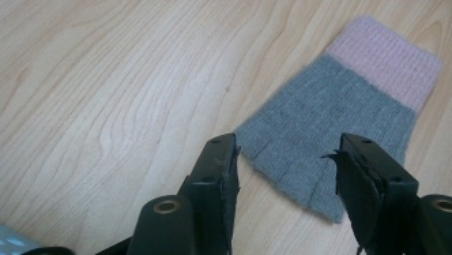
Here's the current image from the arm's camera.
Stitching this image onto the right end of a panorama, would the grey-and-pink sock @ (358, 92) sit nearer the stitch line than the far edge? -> no
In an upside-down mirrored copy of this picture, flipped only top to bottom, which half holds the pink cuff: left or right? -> right
